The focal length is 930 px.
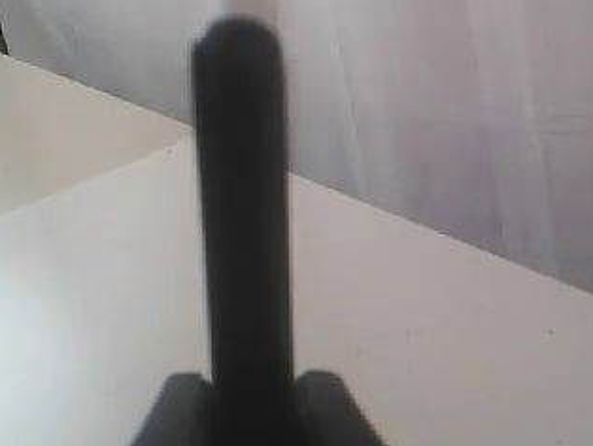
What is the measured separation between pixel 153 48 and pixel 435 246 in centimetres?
65.1

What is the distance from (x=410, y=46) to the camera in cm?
82.6

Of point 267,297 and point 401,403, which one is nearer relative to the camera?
point 267,297

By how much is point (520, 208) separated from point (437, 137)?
105 mm

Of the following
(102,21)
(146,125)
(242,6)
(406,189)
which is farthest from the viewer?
(102,21)

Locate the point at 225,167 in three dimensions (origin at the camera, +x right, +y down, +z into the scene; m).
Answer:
(-0.007, -0.006, 0.093)

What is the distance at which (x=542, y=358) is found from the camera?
608mm

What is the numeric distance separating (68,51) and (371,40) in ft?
2.806

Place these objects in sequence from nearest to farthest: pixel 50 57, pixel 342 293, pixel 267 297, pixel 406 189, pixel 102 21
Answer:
pixel 267 297 < pixel 342 293 < pixel 406 189 < pixel 102 21 < pixel 50 57

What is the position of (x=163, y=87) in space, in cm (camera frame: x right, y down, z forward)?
(-18.7, -19.0, 128.9)

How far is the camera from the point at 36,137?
1.207 metres

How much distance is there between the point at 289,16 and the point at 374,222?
0.875ft

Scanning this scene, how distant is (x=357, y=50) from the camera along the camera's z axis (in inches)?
35.09

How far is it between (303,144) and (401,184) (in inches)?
6.45

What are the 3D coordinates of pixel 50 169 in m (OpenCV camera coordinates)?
(-0.290, -0.063, 1.079)

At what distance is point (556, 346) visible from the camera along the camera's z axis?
0.617 meters

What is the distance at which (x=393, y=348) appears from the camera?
638 mm

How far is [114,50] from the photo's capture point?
55.06 inches

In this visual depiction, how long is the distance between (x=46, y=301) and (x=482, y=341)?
356mm

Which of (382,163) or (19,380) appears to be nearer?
(19,380)

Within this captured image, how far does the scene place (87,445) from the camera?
577 mm

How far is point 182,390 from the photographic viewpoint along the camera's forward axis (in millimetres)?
113

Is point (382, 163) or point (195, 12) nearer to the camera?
point (382, 163)
